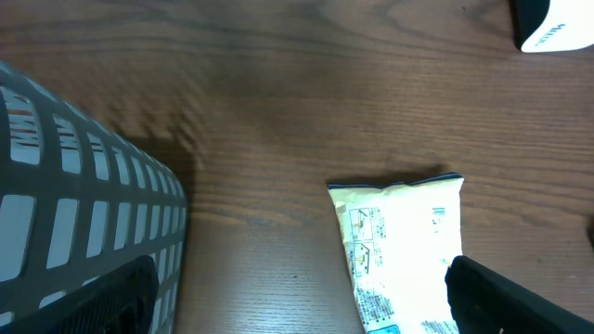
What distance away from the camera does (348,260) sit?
28.9 cm

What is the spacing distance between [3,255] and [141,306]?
0.053m

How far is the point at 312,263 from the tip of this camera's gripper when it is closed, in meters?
0.235

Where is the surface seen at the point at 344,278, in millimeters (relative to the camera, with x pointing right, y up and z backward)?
(48, -117, -317)

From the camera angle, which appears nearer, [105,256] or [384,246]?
[105,256]

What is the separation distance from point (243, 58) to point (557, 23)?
33.5cm

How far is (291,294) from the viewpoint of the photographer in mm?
315

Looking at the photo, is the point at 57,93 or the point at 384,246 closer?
the point at 384,246

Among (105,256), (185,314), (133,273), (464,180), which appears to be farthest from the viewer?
(464,180)

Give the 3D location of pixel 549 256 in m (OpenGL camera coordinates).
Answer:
(0.269, -0.096, -0.321)

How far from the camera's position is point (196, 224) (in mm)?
325

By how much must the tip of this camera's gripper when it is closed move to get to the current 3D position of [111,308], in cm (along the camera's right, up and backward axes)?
(-4.8, -0.3, 1.8)

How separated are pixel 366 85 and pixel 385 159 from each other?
0.289 feet

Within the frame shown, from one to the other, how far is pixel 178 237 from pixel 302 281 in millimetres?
133

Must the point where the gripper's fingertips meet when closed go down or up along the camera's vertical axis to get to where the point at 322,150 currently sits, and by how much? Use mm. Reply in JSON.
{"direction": "up", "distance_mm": 53}

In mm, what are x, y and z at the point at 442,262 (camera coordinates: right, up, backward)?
(138, -91, -289)

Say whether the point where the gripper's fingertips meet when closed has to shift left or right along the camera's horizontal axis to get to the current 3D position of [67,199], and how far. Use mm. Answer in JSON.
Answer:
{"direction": "left", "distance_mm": 97}

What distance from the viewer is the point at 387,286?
0.282 metres

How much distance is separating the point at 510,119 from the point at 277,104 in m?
0.267

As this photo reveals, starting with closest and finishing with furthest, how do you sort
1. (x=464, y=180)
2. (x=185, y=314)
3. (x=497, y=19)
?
(x=185, y=314) → (x=464, y=180) → (x=497, y=19)

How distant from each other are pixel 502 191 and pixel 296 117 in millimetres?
243

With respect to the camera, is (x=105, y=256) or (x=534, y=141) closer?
(x=105, y=256)

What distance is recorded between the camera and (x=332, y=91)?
0.347 m

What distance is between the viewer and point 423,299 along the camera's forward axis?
287 mm

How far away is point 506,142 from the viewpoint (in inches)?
13.36

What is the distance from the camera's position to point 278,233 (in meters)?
0.324

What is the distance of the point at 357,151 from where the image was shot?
337 millimetres
